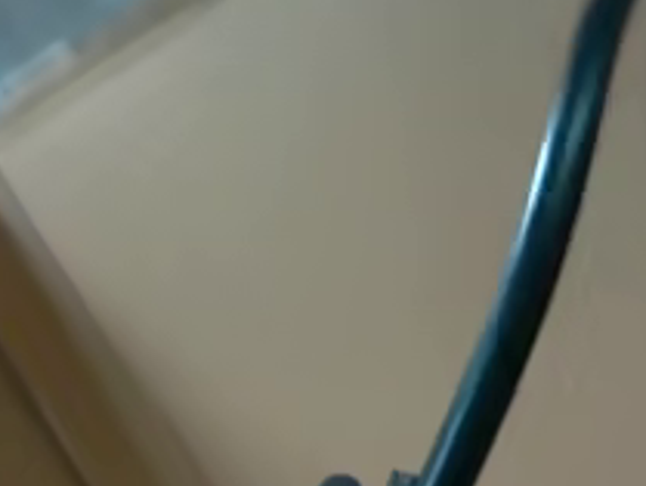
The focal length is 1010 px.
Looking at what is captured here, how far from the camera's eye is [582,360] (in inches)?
26.60

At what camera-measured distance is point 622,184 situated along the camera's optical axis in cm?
59.7

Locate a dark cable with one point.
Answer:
(539, 221)

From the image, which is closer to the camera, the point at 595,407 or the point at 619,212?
the point at 619,212

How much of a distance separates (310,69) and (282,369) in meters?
0.289

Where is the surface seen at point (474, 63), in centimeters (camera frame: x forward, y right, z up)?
(62.3, 9.7, 11.3)

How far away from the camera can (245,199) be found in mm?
805

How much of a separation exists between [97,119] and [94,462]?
343 millimetres

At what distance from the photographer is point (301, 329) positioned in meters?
0.840

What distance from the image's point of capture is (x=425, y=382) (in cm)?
77.9

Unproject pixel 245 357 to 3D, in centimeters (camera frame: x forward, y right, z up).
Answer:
(89.9, -6.5, -9.9)

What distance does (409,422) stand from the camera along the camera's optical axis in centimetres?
81.5

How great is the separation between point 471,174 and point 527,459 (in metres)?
0.231

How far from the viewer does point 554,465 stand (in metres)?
0.739

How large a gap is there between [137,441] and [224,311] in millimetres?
219

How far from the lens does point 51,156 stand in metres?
0.934
